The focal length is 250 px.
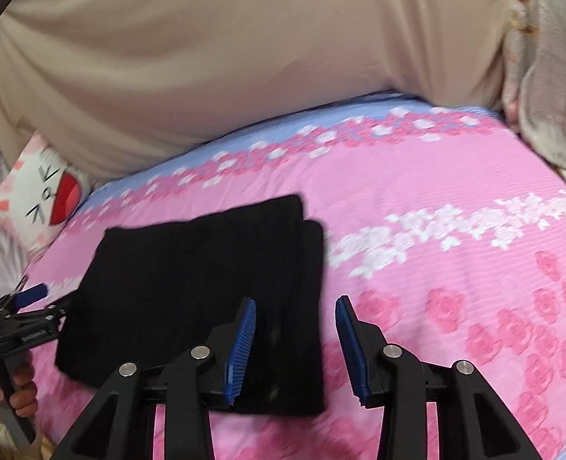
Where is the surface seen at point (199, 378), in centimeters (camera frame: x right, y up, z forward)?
(-2.7, -4.7, 6.6)

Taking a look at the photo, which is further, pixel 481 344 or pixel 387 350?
pixel 481 344

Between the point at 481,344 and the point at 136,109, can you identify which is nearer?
the point at 481,344

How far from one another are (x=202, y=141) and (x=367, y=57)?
38.9 centimetres

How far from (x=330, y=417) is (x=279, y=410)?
0.035 meters

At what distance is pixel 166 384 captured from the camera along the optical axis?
64 millimetres

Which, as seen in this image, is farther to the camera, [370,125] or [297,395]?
[370,125]

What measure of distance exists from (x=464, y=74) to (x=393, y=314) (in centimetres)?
47.4

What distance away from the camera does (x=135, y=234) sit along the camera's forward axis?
0.988ft

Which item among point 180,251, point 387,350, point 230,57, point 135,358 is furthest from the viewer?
point 230,57

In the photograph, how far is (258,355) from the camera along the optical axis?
0.163m

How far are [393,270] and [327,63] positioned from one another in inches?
14.34

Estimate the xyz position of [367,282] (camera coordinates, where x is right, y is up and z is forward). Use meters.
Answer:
(0.069, -0.042, 0.191)

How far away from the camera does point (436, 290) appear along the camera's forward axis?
0.165 metres

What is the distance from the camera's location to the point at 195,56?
356 mm

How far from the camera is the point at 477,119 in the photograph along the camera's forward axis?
1.030 ft

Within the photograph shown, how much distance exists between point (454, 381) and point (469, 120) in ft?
1.488

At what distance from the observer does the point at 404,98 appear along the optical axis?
40.4 cm

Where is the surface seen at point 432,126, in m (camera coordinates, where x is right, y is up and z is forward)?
(0.235, 0.170, 0.320)

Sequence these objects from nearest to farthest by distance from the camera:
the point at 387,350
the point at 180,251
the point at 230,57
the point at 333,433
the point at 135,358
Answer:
the point at 387,350
the point at 333,433
the point at 135,358
the point at 180,251
the point at 230,57

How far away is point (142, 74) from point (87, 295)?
0.414 metres

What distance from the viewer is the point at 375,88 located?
1.295ft

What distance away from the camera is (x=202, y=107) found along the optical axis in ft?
1.459
